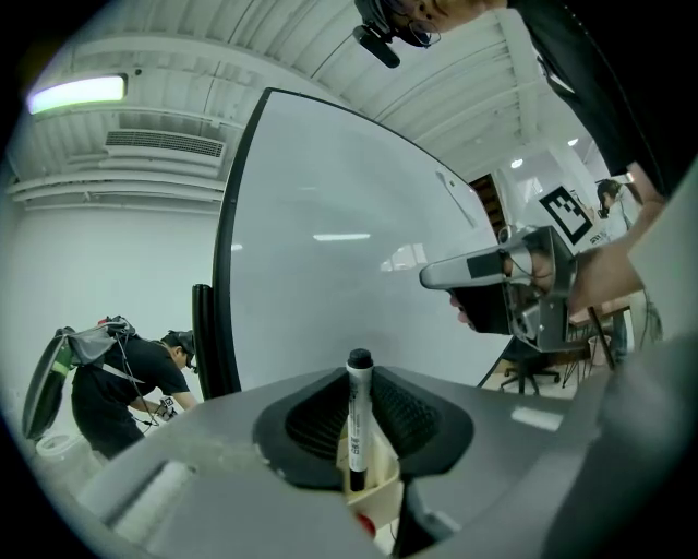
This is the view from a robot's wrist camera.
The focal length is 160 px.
Depth estimate for point column 501, row 247, please. Reply in plain English. Answer: Close to 11.3 centimeters.
Okay, point column 221, row 153 versus point column 464, row 306: which one's closer to the camera? Reply in plain English. Answer: Point column 464, row 306 is closer.
distance from camera to point column 393, row 357? Reply in plain English. Answer: Estimated at 24.4 centimeters.
Given 50 centimeters, is point column 326, row 258 nearer the camera than that? Return a boolean. Answer: True
How far from the camera would you say point column 249, row 334 is? Reply in plain English. Answer: About 16.1 centimeters from the camera.
Does point column 417, row 340 sit beyond the 20 centimeters mark from the camera? Return a boolean. Answer: True
Between point column 393, row 357 and point column 464, row 306, what's the distance? Reply in plain English. Answer: Around 14.0 centimeters.
